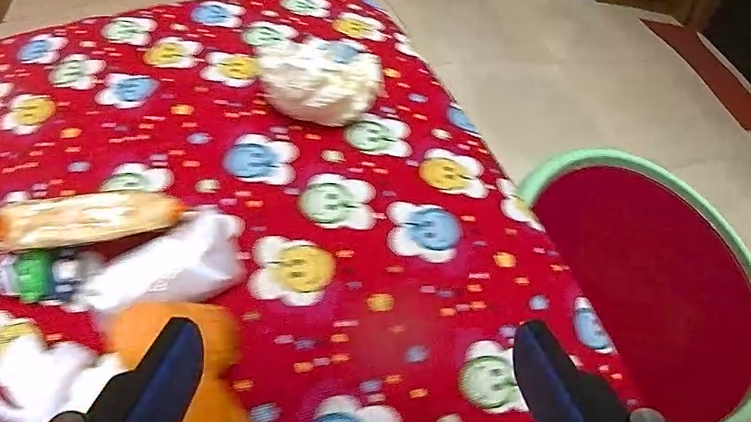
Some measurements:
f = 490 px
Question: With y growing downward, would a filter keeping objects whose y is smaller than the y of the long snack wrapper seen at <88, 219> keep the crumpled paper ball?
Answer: yes

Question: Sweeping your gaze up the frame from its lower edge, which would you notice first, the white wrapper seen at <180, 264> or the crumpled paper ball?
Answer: the white wrapper

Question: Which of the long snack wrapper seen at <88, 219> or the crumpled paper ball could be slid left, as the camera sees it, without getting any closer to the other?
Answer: the long snack wrapper

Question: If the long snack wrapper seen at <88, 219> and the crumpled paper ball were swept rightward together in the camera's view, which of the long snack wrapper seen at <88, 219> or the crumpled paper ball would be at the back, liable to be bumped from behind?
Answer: the long snack wrapper

